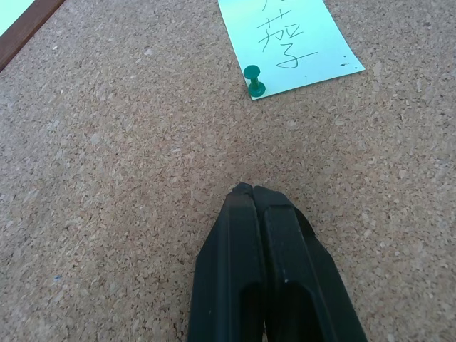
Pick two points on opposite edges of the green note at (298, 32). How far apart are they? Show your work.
Actual size ≈ 5.1 cm
Edges: (234, 50), (334, 23)
Apparent size = √((334 − 234)² + (50 − 23)²) = 104 px
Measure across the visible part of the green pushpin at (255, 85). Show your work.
Actual size ≈ 1.4 cm
Edges: (249, 65), (259, 96)
Apparent size = √((259 − 249)² + (96 − 65)²) = 33 px
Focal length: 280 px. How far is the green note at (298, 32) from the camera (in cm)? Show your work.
Distance = focal length × actual size / apparent size = 280 × 5.1 / 104 = 13.7 cm
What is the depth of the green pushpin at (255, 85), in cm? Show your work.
Distance = focal length × actual size / apparent size = 280 × 1.4 / 33 = 11.9 cm
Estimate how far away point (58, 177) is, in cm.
12.1
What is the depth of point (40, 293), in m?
0.102
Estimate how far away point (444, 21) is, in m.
0.127
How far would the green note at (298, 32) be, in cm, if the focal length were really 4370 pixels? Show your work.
Distance = focal length × actual size / apparent size = 4370 × 5.1 / 104 = 214.3 cm
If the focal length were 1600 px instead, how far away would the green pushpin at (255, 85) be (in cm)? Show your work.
Distance = focal length × actual size / apparent size = 1600 × 1.4 / 33 = 67.9 cm
